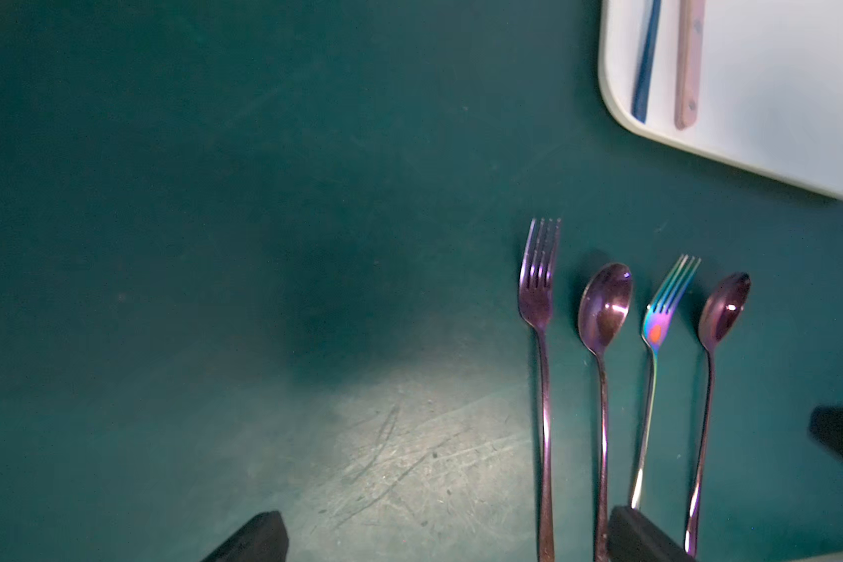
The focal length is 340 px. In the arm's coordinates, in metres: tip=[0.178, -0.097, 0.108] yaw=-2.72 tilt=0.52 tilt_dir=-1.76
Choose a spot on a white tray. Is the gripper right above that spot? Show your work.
White tray: pixel (800, 61)
Going straight down, the gripper lands at: (393, 400)
Gap right in the picture ≈ 0.320 m
Gap up in the picture ≈ 0.228 m
Picture right, in the arm's axes = (cos(yaw), sin(yaw)) = (cos(-2.72), sin(-2.72)) = (-0.912, -0.409)
Picture up, in the arm's axes = (-sin(yaw), cos(yaw)) = (0.409, -0.912)
Move = gap right * picture right + gap up * picture up = 0.320 * (-0.912, -0.409) + 0.228 * (0.409, -0.912) = (-0.199, -0.339) m
Target = tip + move = (0.178, -0.097) + (-0.199, -0.339) = (-0.021, -0.436) m
Length of the move = sqrt((-0.199)^2 + (-0.339)^2) = 0.393 m
Lined up (within 0.02 m)? 0.393 >= 0.02, so no
